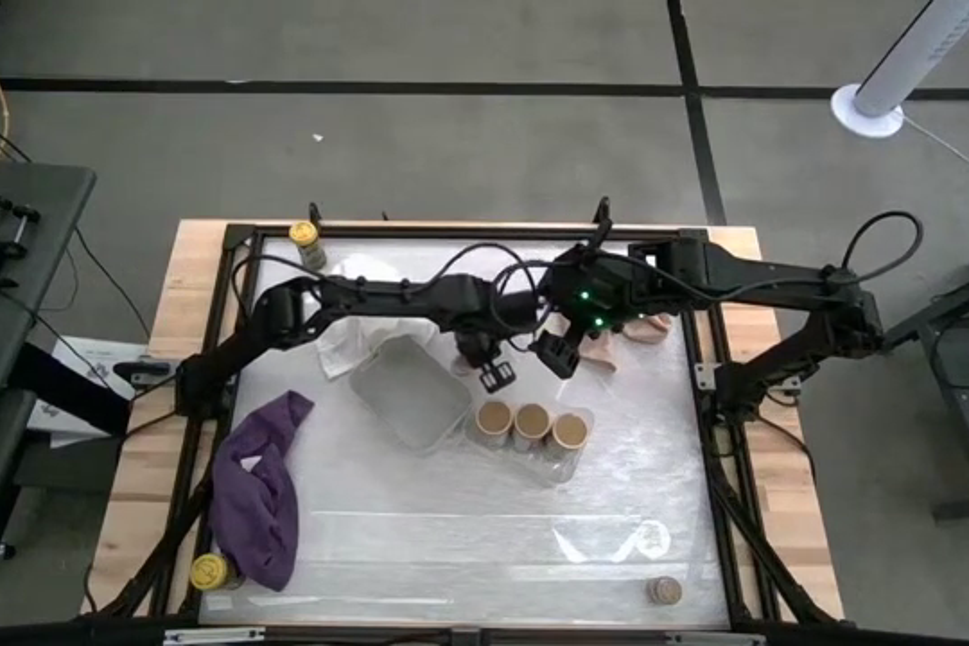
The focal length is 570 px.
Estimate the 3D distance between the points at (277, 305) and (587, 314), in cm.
40.6
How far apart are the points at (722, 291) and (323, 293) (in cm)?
47.5
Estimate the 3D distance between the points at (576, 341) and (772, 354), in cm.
30.6
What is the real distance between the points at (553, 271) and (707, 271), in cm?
18.4
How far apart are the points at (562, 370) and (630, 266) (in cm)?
15.9
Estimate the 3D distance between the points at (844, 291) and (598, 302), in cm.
26.3
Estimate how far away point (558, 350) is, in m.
0.71
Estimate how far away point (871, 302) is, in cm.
67.8
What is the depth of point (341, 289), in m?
0.75
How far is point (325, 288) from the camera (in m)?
0.75
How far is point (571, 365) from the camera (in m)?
0.72
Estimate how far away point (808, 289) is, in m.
0.62
